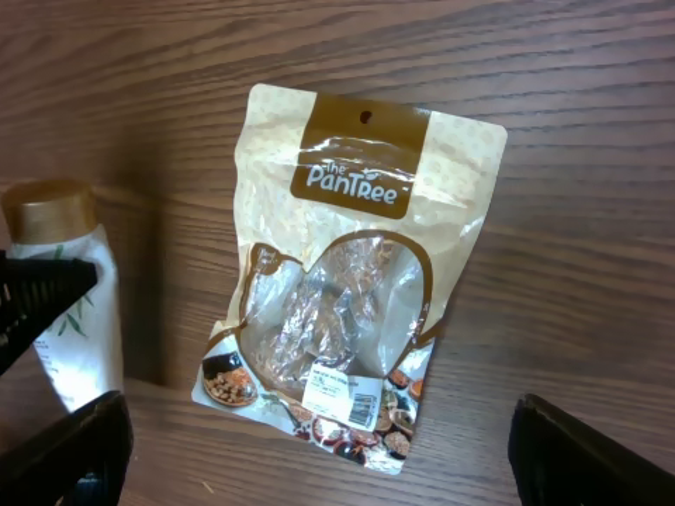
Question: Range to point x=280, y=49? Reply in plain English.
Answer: Around 11.6 inches.

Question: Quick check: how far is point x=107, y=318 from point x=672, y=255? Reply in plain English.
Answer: 13.4 inches or so.

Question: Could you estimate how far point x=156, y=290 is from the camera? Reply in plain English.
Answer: Estimated at 14.4 inches.

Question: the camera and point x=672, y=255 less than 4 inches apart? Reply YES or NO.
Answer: NO.

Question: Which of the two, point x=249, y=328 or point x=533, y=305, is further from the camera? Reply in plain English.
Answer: Looks like point x=249, y=328.

